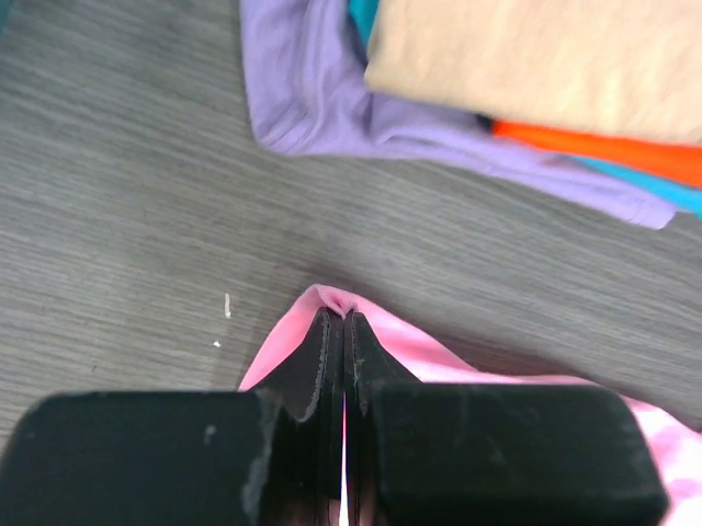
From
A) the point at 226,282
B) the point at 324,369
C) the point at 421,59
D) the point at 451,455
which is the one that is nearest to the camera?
the point at 451,455

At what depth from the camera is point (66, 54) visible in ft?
0.505

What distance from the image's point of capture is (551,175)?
0.178 meters

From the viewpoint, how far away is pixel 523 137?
0.520 ft

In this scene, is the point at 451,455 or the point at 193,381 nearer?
the point at 451,455

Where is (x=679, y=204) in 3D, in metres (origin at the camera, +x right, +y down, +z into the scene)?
(0.147, -0.027, 0.191)

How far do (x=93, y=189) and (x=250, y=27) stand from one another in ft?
0.281

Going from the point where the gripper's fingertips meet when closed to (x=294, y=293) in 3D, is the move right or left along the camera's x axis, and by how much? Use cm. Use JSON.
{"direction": "left", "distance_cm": 2.2}

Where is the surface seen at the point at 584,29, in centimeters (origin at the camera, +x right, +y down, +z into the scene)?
(7.4, -7.5, 13.5)

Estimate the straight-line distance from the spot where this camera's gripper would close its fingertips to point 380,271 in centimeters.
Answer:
5.3

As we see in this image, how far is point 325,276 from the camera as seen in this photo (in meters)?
0.192

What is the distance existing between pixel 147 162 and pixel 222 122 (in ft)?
0.108

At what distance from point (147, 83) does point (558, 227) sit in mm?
195

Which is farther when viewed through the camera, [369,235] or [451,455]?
[369,235]

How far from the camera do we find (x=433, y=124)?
0.503 ft

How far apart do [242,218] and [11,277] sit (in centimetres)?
9.0

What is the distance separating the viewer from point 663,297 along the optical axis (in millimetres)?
239

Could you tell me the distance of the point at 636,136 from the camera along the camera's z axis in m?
0.154

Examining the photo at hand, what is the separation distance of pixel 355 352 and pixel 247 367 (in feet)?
0.351

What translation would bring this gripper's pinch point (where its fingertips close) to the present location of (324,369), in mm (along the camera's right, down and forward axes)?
(-2, 3, -60)

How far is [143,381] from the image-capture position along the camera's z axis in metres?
0.182

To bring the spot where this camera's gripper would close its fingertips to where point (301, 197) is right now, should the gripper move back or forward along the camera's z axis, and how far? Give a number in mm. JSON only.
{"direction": "forward", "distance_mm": 34}

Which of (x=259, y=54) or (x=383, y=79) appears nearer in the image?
(x=383, y=79)

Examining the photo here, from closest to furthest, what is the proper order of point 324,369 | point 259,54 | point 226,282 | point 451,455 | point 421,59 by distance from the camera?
point 451,455, point 324,369, point 421,59, point 259,54, point 226,282

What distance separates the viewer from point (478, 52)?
136 millimetres

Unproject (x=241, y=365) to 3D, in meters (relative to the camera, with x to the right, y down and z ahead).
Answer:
(-0.049, 0.044, 0.191)

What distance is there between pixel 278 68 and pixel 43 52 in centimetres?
8.3
